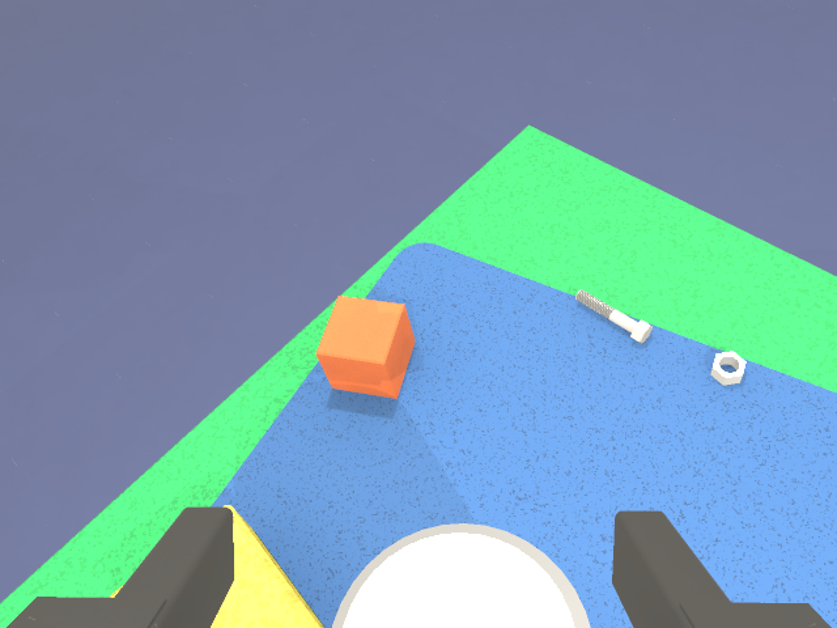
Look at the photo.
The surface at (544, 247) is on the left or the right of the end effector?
Hmm, right.
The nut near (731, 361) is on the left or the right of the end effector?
Hmm, right.
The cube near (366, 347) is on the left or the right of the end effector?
Hmm, left.
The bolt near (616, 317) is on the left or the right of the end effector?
Hmm, right.
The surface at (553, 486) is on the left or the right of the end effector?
Hmm, right.
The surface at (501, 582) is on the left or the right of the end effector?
Hmm, right.
